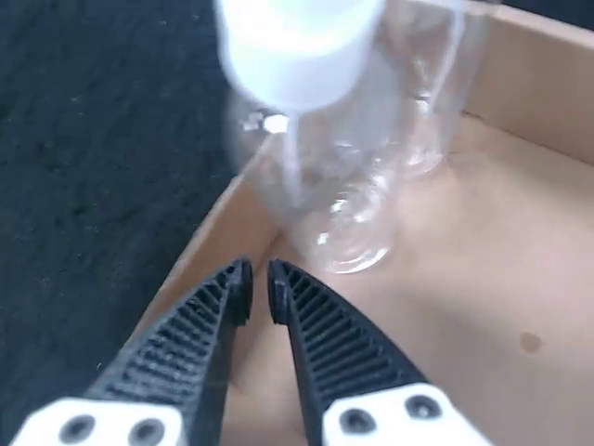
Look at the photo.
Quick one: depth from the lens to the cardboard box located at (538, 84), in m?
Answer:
0.142 m
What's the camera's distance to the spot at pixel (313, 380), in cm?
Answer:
8.6 cm
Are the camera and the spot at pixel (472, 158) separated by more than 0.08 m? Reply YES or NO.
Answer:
YES
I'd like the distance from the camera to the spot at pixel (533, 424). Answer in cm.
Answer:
13.8 cm
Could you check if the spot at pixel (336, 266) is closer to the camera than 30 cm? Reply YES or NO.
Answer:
YES
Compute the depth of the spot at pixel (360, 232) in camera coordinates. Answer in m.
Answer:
0.168 m
